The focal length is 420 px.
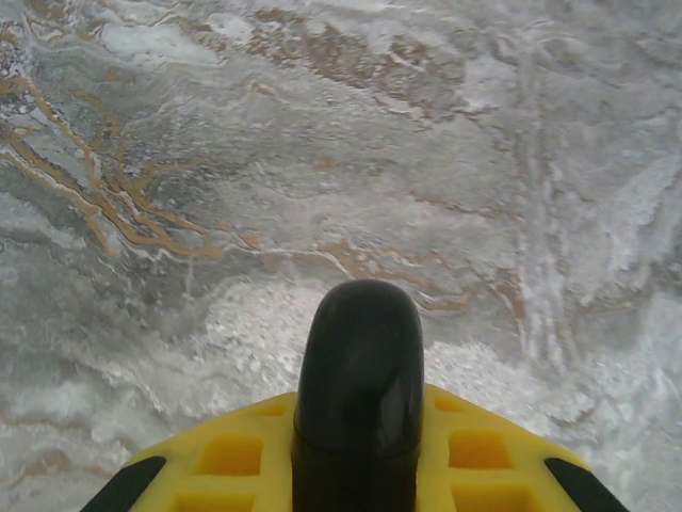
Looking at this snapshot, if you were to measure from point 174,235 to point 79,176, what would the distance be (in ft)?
0.11

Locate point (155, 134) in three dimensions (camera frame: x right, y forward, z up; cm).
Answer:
(-6.8, 14.8, 4.3)

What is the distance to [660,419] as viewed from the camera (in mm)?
276

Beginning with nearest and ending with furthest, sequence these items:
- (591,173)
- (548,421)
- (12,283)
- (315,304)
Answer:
(12,283), (315,304), (548,421), (591,173)

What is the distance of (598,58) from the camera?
1.000 feet

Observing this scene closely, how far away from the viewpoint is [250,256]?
15.9cm

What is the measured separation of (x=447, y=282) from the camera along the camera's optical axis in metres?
0.20

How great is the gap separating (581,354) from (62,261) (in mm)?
262

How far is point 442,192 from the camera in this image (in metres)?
0.21

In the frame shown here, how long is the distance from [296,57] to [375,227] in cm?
8.2

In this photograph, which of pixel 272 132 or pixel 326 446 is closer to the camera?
pixel 326 446

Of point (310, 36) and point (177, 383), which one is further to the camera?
point (310, 36)

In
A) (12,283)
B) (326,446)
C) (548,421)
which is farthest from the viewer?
(548,421)

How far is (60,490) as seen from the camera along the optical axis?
12.1 centimetres

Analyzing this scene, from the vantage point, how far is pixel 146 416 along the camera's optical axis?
0.13 m

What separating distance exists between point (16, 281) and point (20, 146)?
0.04m

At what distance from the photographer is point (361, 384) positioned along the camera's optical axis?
0.204 ft

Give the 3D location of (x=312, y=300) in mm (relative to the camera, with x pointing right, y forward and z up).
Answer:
(-13, 168, -17)

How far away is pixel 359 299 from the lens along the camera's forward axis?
0.235 ft

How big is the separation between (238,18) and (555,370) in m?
0.24

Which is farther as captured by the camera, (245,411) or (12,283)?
(12,283)

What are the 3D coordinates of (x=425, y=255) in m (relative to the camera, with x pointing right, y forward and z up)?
(0.038, 0.199, 0.001)

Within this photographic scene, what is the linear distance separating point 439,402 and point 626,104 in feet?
1.11
